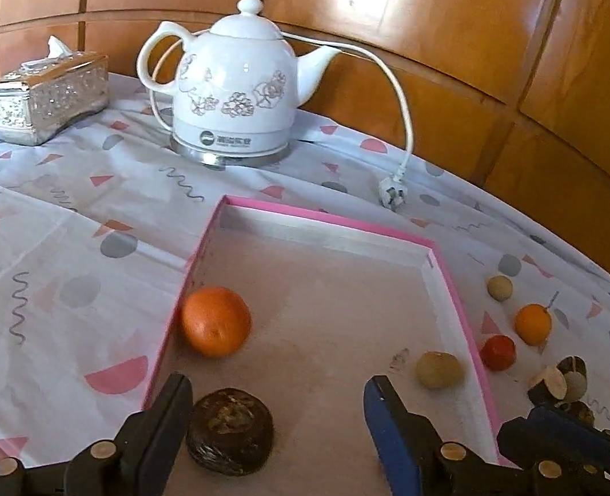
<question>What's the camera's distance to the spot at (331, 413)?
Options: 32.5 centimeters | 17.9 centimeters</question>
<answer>17.9 centimeters</answer>
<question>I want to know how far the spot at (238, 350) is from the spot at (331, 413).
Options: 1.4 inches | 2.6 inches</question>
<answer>2.6 inches</answer>
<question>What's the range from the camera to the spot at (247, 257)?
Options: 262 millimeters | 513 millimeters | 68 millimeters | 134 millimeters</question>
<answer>262 millimeters</answer>
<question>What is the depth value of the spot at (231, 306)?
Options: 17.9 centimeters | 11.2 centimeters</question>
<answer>17.9 centimeters</answer>
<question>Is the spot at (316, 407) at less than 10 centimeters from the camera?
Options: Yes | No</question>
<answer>No</answer>
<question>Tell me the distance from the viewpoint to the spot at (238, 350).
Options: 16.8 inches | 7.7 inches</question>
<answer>7.7 inches</answer>
